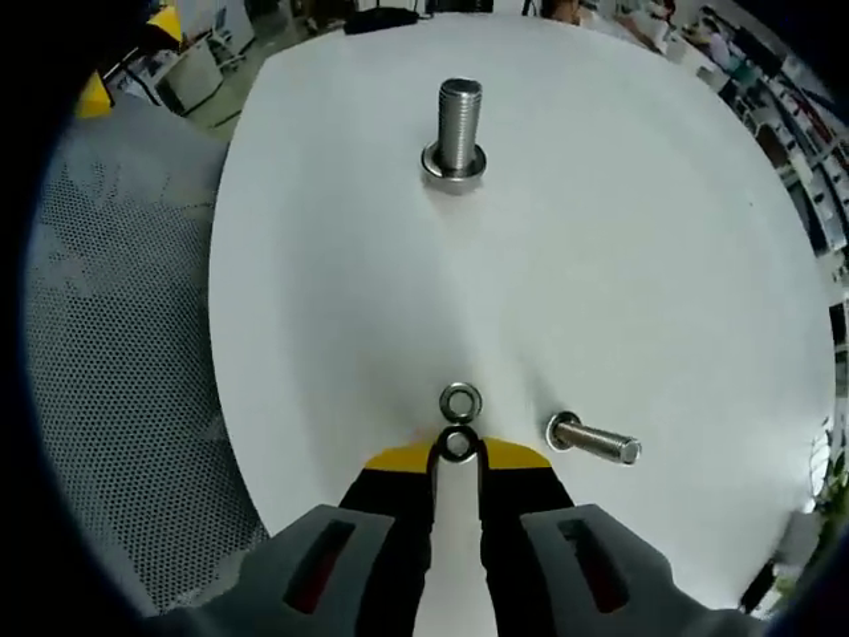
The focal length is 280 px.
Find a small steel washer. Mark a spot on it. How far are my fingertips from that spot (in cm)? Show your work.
Where the fingertips would meet: at (469, 433), depth ≈ 12.8 cm
Small steel washer: at (458, 388), depth ≈ 13.1 cm
Ahead = object depth - fingertip depth = 13.1 - 12.8 = 0.3 cm
Right of the fingertips ≈ -0.6 cm
Down from the fingertips ≈ -2.2 cm
Straight-line distance = sqrt(ahead^2 + right^2 + down^2) = sqrt(0.3^2 + (-0.6)^2 + (-2.2)^2) = 2.3 cm
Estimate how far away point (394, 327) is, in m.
0.14
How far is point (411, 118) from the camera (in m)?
0.17
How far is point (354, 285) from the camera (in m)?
0.14
